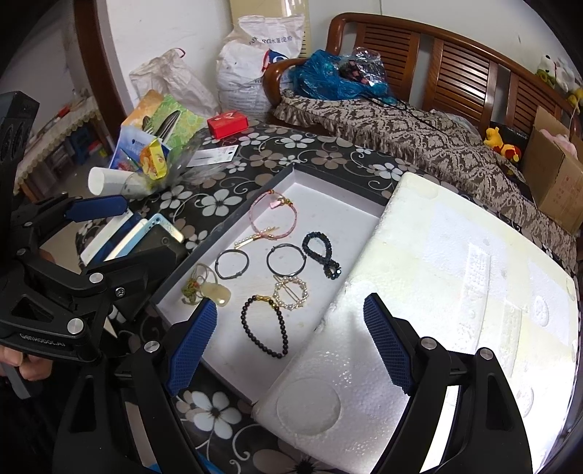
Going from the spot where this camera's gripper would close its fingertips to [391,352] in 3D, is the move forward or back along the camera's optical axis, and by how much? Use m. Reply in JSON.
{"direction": "back", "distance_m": 0.051}

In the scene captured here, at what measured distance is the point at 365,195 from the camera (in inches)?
12.09

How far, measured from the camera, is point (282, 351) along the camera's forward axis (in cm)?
21.7

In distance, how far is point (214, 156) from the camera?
17.99 inches

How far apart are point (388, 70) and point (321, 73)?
1.369ft

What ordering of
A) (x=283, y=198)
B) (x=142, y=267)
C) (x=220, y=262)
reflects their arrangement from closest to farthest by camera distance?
(x=142, y=267)
(x=220, y=262)
(x=283, y=198)

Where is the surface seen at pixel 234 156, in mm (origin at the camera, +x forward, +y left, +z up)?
(453, 125, 185)

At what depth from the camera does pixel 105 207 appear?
0.14 metres

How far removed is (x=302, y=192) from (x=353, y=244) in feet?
0.41

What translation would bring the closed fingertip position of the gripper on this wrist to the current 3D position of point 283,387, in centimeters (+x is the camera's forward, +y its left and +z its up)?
(-0.9, 0.6, -5.6)

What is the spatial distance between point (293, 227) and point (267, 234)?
0.122ft

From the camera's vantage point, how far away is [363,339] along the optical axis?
135 millimetres

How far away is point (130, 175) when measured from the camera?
12.19 inches

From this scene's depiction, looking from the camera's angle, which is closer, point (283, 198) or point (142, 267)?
point (142, 267)

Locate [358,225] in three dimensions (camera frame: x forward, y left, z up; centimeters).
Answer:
(31.0, -9.6, 2.3)

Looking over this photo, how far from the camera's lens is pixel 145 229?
0.30m

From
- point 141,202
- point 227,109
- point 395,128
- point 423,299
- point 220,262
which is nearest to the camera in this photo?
point 423,299

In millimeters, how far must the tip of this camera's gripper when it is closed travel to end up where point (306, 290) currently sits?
131

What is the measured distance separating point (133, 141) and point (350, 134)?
725 mm

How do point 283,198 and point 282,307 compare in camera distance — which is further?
point 283,198

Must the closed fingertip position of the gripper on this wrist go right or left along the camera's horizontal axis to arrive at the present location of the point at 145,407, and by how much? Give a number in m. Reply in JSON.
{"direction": "left", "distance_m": 0.045}

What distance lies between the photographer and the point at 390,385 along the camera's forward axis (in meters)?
0.11

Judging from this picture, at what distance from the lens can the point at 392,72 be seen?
2.880 ft

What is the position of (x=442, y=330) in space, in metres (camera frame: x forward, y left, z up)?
(0.129, -0.112, -0.066)

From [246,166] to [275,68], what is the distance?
74.7 cm

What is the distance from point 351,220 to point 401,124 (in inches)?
27.80

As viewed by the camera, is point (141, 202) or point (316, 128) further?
point (316, 128)
